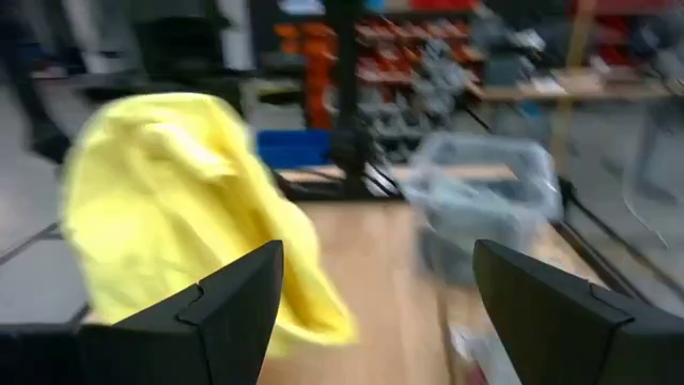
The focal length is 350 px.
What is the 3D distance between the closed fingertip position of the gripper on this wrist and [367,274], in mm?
436

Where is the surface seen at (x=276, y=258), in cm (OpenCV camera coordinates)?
(-1.9, 1.8, 9.7)

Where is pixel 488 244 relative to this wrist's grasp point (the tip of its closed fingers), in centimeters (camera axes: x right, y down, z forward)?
(3.1, -0.4, -1.0)

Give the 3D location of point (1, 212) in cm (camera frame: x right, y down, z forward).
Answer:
(-237.4, 11.9, 238.8)

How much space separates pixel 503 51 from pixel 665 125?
1309mm

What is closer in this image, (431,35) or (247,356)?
(247,356)

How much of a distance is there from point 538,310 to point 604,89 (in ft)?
8.892

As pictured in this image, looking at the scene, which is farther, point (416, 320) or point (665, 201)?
point (665, 201)

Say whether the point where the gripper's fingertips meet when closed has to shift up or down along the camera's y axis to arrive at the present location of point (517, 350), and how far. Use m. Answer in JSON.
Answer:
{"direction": "down", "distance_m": 0.019}

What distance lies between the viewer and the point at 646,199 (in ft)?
7.705

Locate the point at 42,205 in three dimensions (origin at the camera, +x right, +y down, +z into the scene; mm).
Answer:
(-2161, 77, 2462)

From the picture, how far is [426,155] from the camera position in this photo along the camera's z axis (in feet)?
1.979

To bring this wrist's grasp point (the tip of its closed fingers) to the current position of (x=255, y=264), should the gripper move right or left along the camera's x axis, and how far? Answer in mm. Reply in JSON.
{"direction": "left", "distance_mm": 32}

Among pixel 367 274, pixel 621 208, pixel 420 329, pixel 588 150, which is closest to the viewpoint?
pixel 420 329

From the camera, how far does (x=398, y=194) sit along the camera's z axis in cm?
74.2

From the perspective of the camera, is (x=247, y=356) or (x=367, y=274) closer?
(x=247, y=356)

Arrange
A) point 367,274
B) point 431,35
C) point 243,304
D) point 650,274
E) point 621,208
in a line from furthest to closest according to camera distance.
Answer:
point 431,35 > point 621,208 > point 650,274 > point 367,274 > point 243,304

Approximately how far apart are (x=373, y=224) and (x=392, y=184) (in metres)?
0.148

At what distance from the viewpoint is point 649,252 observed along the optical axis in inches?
72.26

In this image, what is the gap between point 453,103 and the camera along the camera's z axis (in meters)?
2.689

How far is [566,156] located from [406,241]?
10.209ft

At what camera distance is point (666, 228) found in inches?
80.00

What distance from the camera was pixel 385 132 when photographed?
8.560 ft

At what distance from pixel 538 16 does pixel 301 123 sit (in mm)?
1938

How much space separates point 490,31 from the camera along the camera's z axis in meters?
2.524

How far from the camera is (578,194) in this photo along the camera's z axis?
8.002 ft
